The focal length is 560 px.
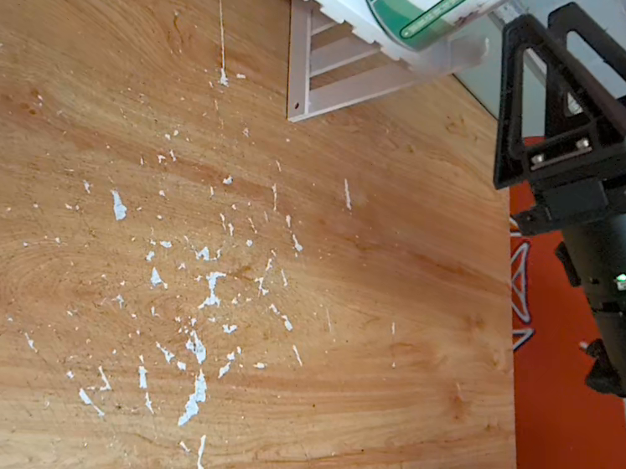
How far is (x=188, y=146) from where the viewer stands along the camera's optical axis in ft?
1.330

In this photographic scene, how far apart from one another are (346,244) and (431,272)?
155 mm

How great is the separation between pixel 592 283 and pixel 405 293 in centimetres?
30.0

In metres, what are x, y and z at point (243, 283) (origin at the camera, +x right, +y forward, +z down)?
(-0.056, 0.435, 0.036)

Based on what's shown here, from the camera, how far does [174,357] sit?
378 mm

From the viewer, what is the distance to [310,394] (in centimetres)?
48.4

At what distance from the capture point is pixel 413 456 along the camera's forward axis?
23.58 inches

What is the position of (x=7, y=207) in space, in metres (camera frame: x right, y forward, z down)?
(-0.174, 0.297, -0.014)

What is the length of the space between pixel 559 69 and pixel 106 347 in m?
0.304

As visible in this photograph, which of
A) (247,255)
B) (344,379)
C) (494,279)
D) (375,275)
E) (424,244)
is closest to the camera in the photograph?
(247,255)

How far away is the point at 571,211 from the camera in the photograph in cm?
31.2

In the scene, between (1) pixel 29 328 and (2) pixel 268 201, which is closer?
(1) pixel 29 328

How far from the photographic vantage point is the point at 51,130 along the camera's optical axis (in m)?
0.321

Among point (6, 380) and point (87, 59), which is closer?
point (6, 380)

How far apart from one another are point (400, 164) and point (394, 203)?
0.148 feet

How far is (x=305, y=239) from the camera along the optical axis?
0.497 metres

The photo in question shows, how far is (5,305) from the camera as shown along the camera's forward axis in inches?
11.45

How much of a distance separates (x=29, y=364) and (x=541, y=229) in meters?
0.289

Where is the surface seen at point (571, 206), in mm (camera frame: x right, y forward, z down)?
(126, 312, -13)

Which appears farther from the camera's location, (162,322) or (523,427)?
(523,427)

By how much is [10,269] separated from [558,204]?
0.296 metres

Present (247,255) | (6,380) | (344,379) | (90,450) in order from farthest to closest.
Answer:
(344,379) > (247,255) > (90,450) > (6,380)

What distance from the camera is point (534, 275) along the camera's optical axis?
852 mm
